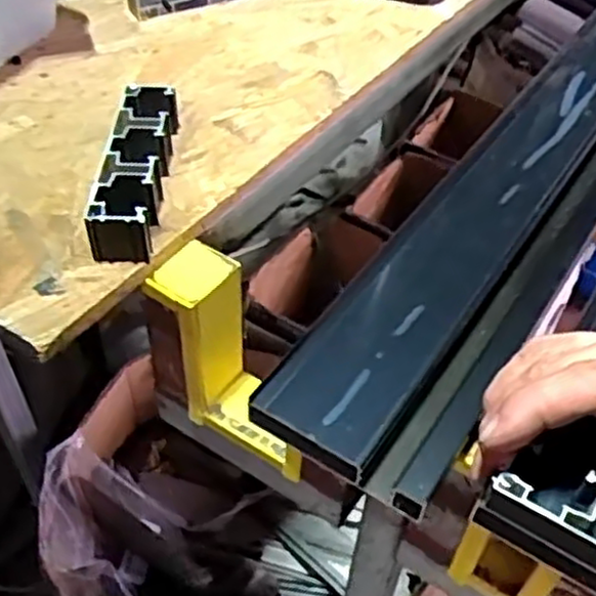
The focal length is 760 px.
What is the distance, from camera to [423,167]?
3.930ft

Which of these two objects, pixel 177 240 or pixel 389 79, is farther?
pixel 389 79

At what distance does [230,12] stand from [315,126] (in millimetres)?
175

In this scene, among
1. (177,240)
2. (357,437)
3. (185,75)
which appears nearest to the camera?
(357,437)

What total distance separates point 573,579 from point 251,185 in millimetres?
295

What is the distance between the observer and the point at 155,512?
91.2 centimetres

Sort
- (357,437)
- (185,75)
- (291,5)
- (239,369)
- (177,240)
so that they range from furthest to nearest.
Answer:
(291,5)
(185,75)
(239,369)
(177,240)
(357,437)

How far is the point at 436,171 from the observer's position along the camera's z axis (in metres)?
1.228

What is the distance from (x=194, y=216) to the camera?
0.453 meters

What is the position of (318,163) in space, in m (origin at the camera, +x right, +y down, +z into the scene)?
(0.015, -0.097, 0.552)

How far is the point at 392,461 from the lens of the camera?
0.353 meters

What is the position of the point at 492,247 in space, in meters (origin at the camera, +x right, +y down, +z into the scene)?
(0.111, -0.029, 0.435)

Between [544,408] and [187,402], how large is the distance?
0.832 feet

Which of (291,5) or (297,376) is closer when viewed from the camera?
(297,376)

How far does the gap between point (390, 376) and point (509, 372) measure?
61mm

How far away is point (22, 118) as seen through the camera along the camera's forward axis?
1.704 feet

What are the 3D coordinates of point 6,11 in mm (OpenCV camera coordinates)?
(-205, -202, 542)

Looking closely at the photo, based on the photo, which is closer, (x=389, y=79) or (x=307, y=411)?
(x=307, y=411)

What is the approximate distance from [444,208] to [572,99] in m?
0.168

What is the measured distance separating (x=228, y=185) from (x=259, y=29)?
20.9cm

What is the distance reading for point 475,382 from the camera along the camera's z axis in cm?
36.9

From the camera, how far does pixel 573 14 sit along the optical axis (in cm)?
157.3

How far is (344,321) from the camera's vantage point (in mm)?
390
